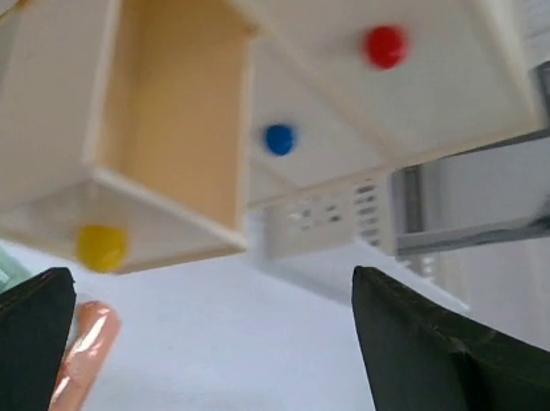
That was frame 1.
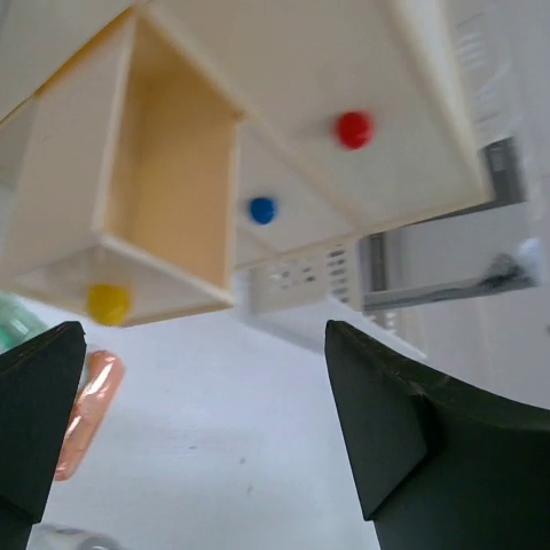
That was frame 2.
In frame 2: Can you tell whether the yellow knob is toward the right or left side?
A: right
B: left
B
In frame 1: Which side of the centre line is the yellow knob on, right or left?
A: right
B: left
B
